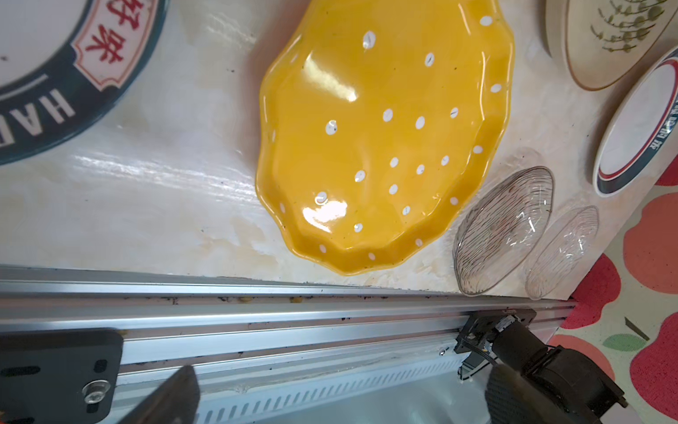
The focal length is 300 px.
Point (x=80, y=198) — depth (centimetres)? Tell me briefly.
Looks like 15.0 cm.
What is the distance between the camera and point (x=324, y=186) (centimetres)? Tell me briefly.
Somewhere near 20.3 cm.
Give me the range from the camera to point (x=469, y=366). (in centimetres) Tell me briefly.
51.3 cm or so.
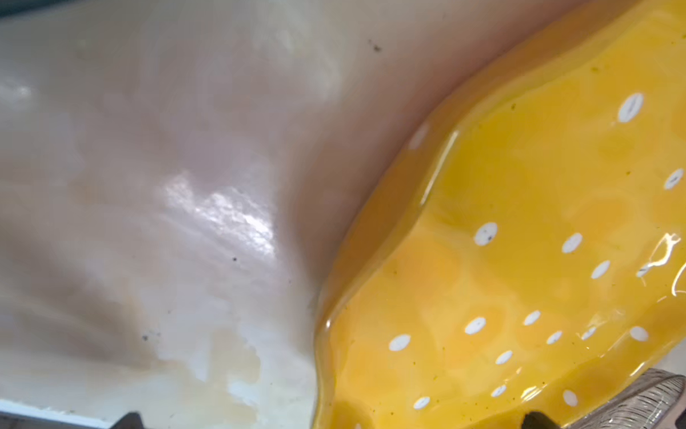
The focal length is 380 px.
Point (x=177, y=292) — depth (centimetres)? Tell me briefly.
Looks like 9.7 cm.
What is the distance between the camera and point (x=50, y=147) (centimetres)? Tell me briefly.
Somewhere near 6.9 cm.
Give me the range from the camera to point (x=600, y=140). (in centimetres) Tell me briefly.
11.1 cm or so.
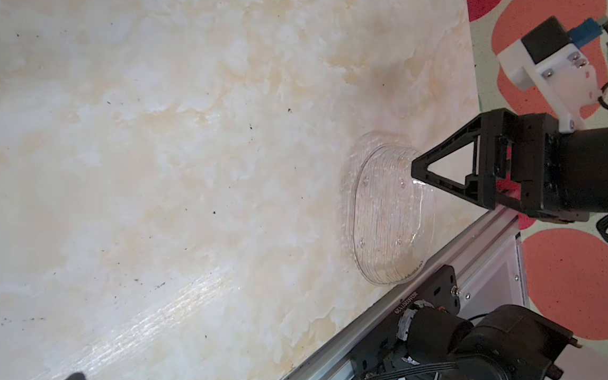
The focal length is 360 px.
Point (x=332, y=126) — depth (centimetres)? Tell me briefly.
Looks like 36.6 cm.
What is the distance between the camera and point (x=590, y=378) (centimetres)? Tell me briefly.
Somewhere near 32.2 cm.
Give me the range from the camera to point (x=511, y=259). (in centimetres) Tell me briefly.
63.4 cm or so.
